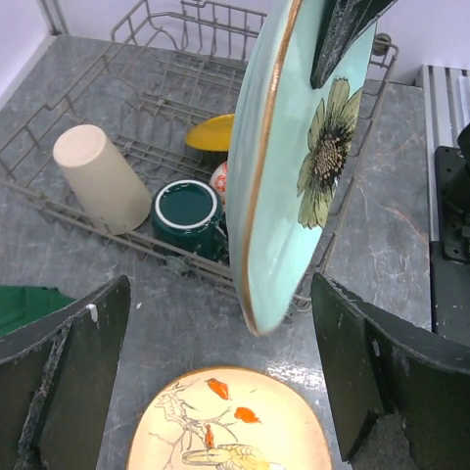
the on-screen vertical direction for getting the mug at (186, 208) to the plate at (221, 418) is down
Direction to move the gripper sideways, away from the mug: right.
